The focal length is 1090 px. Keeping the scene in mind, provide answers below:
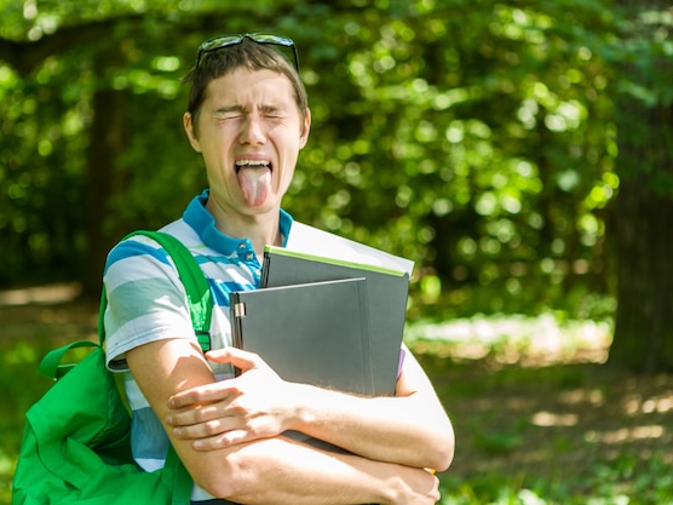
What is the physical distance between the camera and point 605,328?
38.5 ft

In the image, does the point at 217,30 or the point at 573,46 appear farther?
the point at 217,30

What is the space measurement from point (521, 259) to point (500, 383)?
339 inches

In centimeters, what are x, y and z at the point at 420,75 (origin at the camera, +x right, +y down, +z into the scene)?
(95, -200, 1236)

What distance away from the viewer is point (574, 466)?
6.05 metres

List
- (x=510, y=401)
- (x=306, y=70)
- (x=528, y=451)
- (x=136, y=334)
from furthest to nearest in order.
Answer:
(x=306, y=70) > (x=510, y=401) > (x=528, y=451) > (x=136, y=334)

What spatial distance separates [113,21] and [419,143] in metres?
3.61

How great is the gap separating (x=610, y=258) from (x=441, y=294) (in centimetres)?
325

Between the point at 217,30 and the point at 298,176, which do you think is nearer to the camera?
the point at 217,30

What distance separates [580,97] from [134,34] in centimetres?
363

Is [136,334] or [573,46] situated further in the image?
[573,46]

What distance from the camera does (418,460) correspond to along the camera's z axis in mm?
2092

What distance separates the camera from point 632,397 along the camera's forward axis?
7.55m

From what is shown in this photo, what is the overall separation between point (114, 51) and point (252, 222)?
27.4ft

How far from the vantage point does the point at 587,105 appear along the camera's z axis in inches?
307

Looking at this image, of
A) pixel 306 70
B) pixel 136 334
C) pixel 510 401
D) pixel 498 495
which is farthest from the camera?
pixel 306 70

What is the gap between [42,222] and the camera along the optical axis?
23.4 m

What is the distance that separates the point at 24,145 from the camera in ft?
76.3

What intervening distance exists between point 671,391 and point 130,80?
4.56 meters

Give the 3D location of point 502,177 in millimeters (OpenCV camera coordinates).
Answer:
(1883, -849, 12358)

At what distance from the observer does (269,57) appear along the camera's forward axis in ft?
6.98

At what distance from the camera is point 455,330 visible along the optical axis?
40.3 feet

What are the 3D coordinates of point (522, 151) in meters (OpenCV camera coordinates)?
(2.32, -1.26, 13.66)
